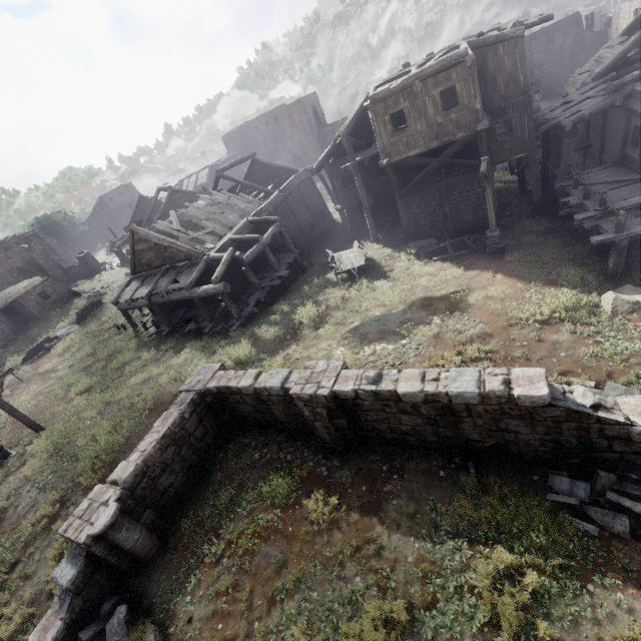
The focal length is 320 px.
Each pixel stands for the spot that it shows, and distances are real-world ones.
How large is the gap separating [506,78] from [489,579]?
65.4 feet

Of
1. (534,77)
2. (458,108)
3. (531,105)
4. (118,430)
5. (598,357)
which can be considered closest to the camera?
(598,357)

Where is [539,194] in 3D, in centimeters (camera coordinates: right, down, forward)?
(1232, -708, 1805)

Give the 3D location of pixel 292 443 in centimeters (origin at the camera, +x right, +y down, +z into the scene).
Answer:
(-91, 406, 1060)

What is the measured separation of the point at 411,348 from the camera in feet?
41.5

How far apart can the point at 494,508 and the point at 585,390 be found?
321 cm

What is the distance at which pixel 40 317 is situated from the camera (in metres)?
30.2

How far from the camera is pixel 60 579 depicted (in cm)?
765

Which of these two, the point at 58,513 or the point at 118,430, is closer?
the point at 58,513

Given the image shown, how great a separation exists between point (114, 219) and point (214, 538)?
86.1 meters

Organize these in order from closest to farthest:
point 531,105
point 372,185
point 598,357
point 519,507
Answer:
1. point 519,507
2. point 598,357
3. point 531,105
4. point 372,185

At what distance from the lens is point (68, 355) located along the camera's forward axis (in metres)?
24.5

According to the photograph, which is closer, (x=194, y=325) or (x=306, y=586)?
(x=306, y=586)

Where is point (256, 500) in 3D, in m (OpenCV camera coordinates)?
(-1.83, 5.18, 9.23)

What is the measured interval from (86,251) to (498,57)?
48.7m

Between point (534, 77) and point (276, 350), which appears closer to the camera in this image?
point (276, 350)

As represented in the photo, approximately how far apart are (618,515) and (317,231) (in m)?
26.2

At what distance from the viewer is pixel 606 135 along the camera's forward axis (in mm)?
16453

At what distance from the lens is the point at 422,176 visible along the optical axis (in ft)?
59.5

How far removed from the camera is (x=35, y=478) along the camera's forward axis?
1247 cm

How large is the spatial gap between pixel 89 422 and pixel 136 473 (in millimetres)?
7189

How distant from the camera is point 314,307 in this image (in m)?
17.0

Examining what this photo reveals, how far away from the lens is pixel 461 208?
19.4 m
